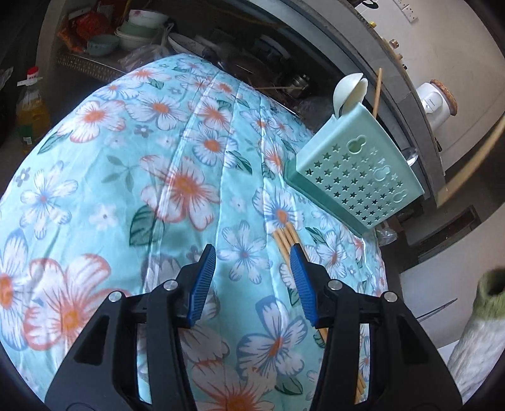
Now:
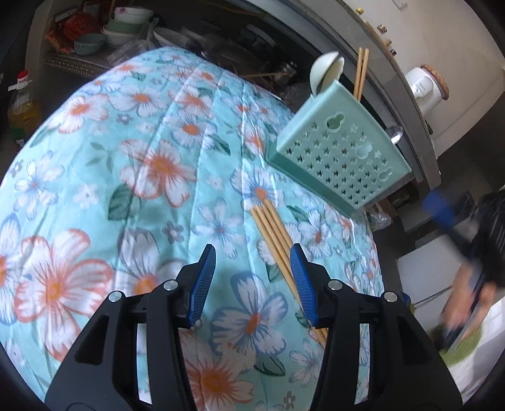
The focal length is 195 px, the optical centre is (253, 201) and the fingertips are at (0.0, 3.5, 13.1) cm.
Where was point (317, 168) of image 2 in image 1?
[334, 189]
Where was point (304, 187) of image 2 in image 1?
[321, 207]
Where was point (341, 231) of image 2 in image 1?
[354, 252]
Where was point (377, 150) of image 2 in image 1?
[393, 172]
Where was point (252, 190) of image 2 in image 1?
[274, 212]
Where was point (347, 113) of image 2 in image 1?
[369, 137]
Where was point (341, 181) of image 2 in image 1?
[357, 202]
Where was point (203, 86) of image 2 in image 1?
[222, 99]
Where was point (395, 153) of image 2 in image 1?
[410, 175]
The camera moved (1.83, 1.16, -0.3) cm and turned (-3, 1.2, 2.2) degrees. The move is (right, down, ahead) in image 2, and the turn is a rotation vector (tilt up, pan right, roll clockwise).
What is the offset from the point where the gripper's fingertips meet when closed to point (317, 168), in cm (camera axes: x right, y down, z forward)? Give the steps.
Match in image 1: (334, 189)
Lens distortion: too large to triangulate
Estimated depth ≈ 25.7 cm
Right of the camera ≈ 8.8 cm
Down from the camera ≈ -4.5 cm
Offset = (right, down, depth) - fingertips = (8.8, -4.5, 25.7) - (0.0, 3.5, 13.1) = (8.8, -8.0, 12.6) cm
Between the fingers? no
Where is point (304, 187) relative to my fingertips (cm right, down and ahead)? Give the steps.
Match in image 1: (321, 207)
Lens distortion: too large to triangulate
Estimated depth ≈ 27.4 cm
Right of the camera ≈ 7.3 cm
Down from the camera ≈ -2.1 cm
Offset = (right, down, depth) - fingertips = (7.3, -2.1, 27.4) - (0.0, 3.5, 13.1) = (7.3, -5.6, 14.3) cm
Between the fingers? no
